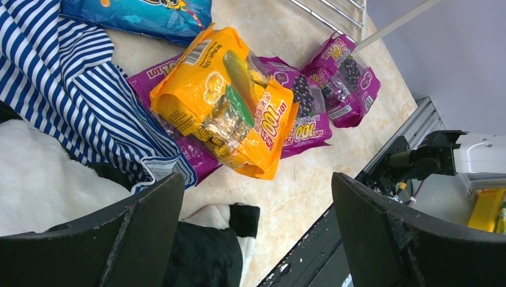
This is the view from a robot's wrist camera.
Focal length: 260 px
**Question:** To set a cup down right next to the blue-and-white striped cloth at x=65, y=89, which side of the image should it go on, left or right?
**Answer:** Left

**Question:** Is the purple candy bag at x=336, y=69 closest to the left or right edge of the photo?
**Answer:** Right

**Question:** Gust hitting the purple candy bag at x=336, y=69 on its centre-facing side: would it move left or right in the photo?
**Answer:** Right

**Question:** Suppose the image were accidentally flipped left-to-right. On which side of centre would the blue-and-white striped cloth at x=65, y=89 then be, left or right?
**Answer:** Right

